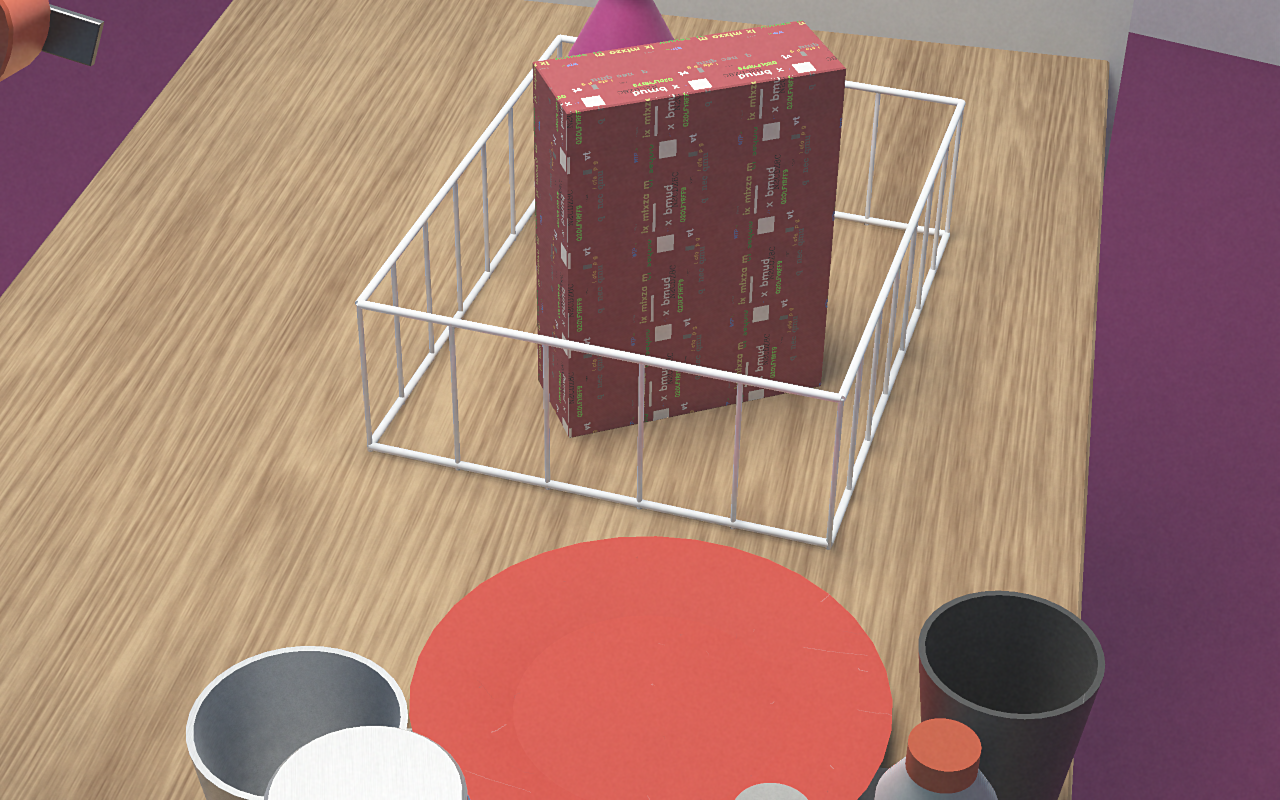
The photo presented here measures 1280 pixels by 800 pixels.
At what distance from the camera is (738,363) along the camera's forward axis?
123.3 centimetres

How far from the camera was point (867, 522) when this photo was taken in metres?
1.167

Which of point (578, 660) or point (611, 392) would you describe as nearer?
point (578, 660)

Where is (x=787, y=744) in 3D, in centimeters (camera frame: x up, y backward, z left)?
(-16.4, -102.7, -7.0)

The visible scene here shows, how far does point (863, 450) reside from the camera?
1.209 metres

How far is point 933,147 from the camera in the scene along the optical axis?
1.492 metres

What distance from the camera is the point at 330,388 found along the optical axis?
4.128 ft

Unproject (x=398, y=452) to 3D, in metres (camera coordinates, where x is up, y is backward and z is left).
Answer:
(-0.029, -1.204, 0.135)

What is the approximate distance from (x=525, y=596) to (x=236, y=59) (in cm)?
64.2

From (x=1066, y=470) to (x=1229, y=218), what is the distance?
6.539ft

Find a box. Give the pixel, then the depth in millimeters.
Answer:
[685, 218], 1161 millimeters

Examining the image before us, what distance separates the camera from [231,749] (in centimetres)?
93.5

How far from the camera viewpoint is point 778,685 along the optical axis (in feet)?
3.477

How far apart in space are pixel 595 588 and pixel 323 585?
142mm

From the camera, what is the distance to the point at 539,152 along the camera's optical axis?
116.3cm

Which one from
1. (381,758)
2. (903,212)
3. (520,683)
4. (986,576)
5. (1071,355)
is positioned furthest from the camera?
(903,212)

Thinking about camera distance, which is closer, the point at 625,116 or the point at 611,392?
the point at 625,116

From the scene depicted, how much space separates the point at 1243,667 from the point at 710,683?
1.432 metres
